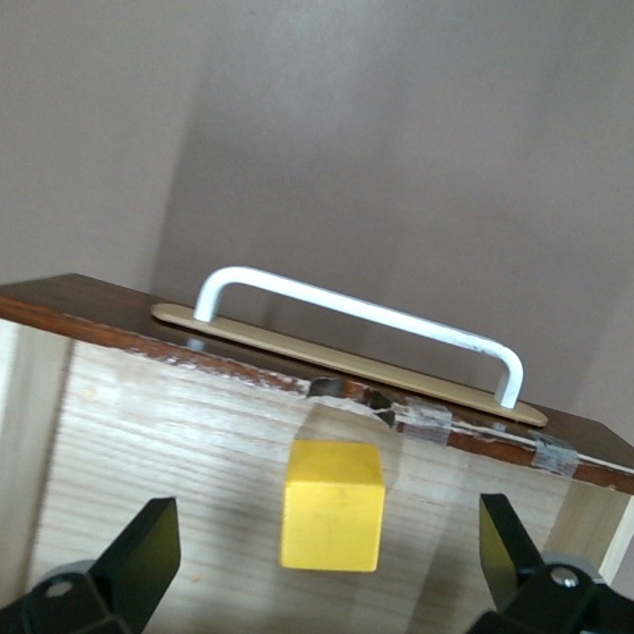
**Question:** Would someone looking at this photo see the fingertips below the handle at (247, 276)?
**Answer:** Yes.

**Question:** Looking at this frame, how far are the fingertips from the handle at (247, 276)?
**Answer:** ~4.7 in.

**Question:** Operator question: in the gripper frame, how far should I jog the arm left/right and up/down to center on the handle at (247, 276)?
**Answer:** 1.7 in to the left, 2.8 in up.

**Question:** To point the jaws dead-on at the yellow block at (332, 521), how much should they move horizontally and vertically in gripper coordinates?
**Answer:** 0.2 in to the left, 1.9 in down.

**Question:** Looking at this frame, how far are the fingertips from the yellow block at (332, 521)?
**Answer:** ~3.6 in.

